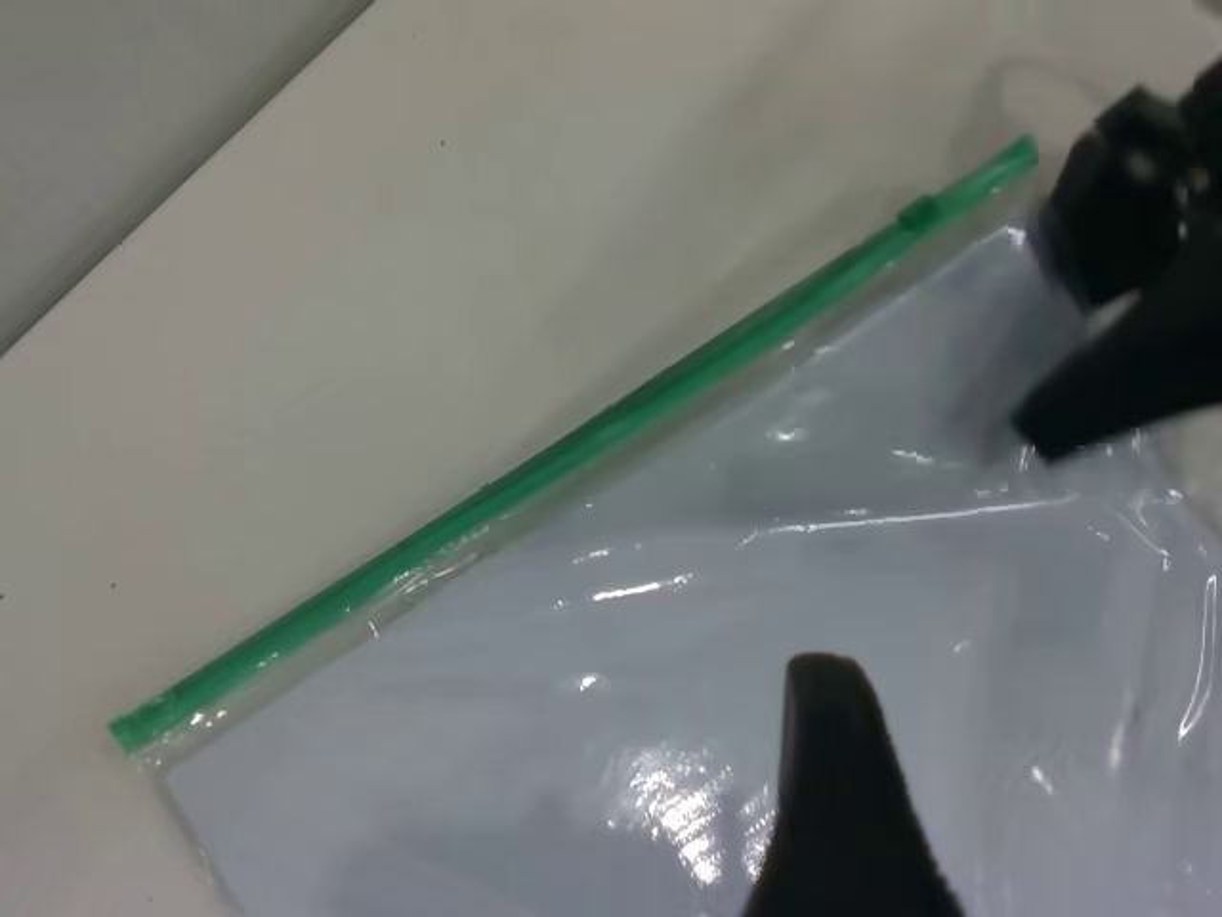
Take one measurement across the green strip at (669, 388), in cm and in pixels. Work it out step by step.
Real span: about 35.0 cm
Edge pixels: (119, 744), (1036, 151)
Span in pixels = sqrt((1036 - 119)^2 + (744 - 151)^2) = 1092 px
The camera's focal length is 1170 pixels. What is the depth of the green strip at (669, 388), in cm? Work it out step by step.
Depth = focal length * real span / span in pixels = 1170 * 35.0 / 1092 = 37.5 cm
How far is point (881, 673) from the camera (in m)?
0.36
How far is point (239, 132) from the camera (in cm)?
40.0
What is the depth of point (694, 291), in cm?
38.7
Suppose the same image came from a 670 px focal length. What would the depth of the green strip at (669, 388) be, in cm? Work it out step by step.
Depth = focal length * real span / span in pixels = 670 * 35.0 / 1092 = 21.5 cm
